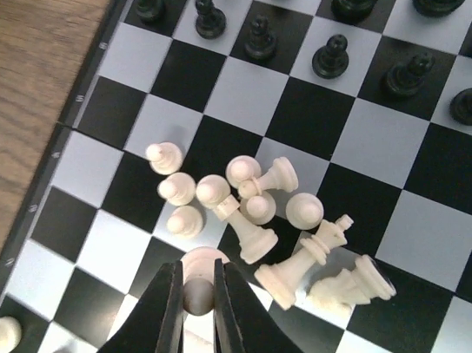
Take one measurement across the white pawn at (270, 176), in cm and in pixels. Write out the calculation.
Real span ≈ 2.1 cm
Edge pixels: (245, 180), (294, 173)
Span in pixels = sqrt((294 - 245)^2 + (180 - 173)^2) = 49 px
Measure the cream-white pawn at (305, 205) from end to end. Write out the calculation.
Real span ≈ 1.6 cm
Edge pixels: (305, 192), (305, 229)
Span in pixels = 229 - 192 = 37 px
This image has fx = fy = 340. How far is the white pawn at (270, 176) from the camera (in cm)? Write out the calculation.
Distance = focal length * real span / span in pixels = 340 * 2.1 / 49 = 14.6 cm
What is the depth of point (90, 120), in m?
0.182
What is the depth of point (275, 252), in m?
0.152
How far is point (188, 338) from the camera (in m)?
0.156
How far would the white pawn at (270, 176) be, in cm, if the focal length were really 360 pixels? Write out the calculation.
Distance = focal length * real span / span in pixels = 360 * 2.1 / 49 = 15.4 cm
